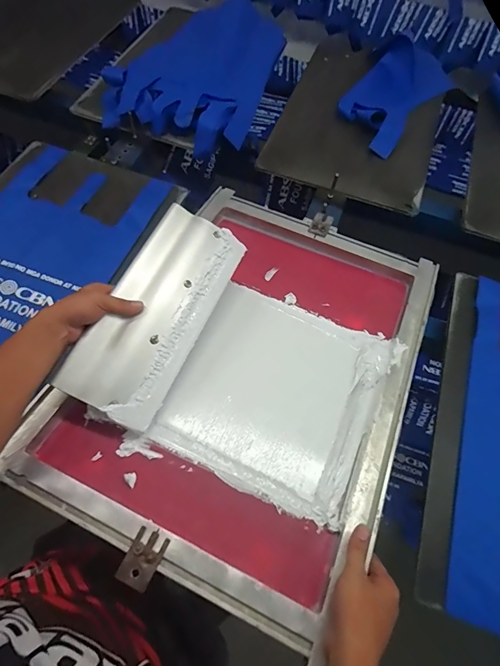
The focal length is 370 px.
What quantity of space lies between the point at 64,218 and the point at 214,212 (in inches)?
13.03

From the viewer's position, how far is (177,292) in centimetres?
55.0

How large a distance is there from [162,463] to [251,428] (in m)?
0.131

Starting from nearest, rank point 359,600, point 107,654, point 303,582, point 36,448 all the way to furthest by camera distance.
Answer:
1. point 107,654
2. point 359,600
3. point 303,582
4. point 36,448

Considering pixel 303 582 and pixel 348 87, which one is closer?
pixel 303 582

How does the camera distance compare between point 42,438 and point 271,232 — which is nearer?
point 42,438

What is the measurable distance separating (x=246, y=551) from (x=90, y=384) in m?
0.291

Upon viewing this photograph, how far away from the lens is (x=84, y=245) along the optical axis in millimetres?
784

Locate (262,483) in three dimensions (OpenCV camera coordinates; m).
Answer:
(0.017, 0.204, 0.496)

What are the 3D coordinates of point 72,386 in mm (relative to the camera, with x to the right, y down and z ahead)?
(-231, 70, 478)

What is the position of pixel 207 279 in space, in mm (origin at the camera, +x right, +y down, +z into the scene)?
(-67, -85, 577)

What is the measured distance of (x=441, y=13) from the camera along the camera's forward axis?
1.769 m

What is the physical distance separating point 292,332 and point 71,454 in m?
0.380

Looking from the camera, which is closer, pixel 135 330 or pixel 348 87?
pixel 135 330

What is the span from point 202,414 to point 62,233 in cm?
53.0

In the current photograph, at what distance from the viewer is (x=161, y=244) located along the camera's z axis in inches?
22.20

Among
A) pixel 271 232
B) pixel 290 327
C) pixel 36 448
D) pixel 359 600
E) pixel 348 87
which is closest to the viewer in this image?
pixel 359 600

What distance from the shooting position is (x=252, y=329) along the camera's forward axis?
24.65 inches

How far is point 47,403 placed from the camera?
506 mm

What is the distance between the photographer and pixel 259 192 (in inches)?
39.80

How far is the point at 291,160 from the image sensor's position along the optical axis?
930mm

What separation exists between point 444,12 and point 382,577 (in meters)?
2.390

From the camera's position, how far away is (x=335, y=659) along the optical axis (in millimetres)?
351
